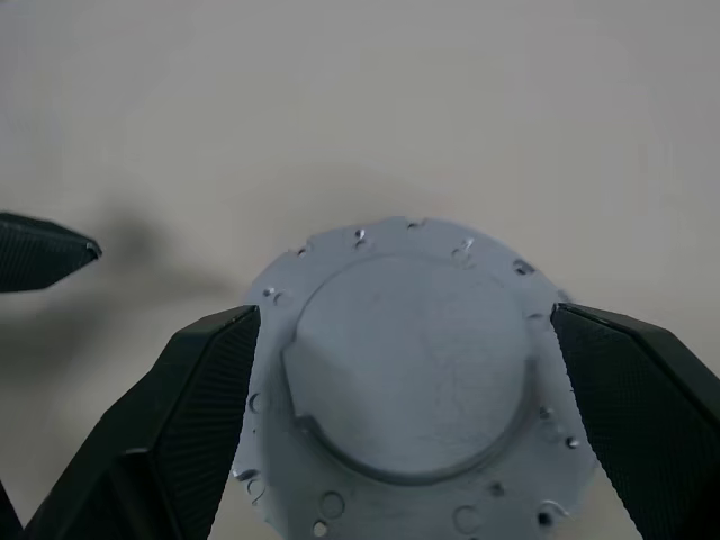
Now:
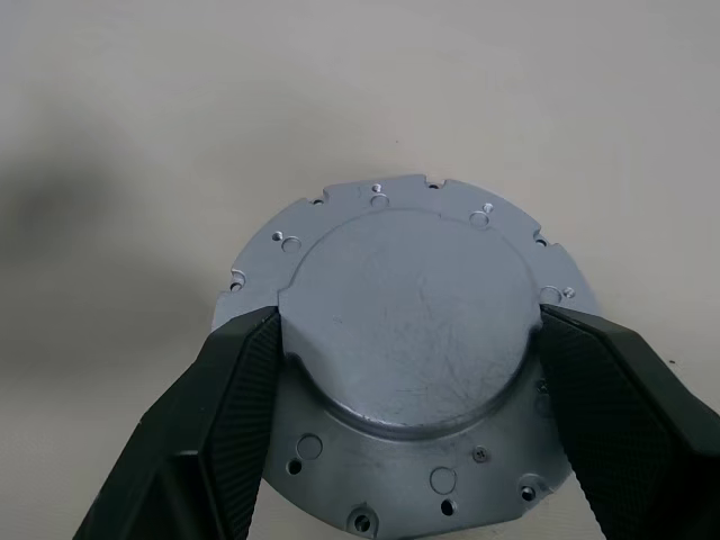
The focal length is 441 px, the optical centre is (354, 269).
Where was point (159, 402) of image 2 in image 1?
on the gripper
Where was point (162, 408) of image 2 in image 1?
on the gripper
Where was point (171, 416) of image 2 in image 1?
on the gripper
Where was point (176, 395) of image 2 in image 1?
on the gripper
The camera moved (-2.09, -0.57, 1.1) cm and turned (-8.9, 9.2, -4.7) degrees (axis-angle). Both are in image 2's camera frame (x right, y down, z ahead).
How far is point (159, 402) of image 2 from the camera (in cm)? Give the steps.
In image 1: it moves with the camera, so can't triangulate
Depth by eye ~ 6.2 cm
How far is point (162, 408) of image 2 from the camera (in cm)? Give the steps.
In image 1: it moves with the camera, so can't triangulate
Depth by eye ~ 6.2 cm
